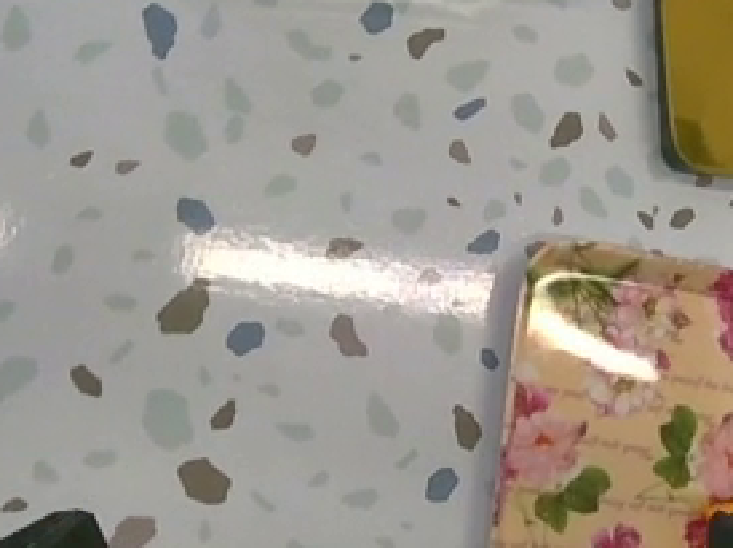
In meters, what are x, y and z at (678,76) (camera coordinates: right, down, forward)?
(0.144, -0.091, 0.480)

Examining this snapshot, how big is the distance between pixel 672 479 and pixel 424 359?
126 mm

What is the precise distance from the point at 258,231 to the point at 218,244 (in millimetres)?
17

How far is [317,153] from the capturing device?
43.1cm

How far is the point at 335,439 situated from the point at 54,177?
14.6 centimetres

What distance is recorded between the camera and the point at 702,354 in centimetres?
46.1

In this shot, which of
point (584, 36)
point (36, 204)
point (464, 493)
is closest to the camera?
point (36, 204)

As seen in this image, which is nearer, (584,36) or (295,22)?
(295,22)

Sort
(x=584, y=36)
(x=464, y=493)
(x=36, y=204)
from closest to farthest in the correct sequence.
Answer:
(x=36, y=204), (x=464, y=493), (x=584, y=36)

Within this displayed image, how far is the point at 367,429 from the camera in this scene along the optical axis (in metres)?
0.421

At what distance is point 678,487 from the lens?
448 millimetres

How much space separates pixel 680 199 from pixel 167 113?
229 mm

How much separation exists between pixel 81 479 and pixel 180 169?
0.124m

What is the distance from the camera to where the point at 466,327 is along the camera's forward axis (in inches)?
17.24

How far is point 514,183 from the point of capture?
1.484 ft

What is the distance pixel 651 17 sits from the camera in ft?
1.580

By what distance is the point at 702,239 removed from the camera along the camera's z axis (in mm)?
474

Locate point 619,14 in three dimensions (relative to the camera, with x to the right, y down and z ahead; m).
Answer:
(0.116, -0.118, 0.477)

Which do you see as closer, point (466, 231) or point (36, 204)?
point (36, 204)

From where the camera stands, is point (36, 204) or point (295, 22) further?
point (295, 22)

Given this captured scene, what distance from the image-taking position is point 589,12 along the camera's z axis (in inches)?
18.62

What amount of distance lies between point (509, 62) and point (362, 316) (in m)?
0.131

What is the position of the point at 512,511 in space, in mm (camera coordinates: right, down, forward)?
(61, 100, 429)
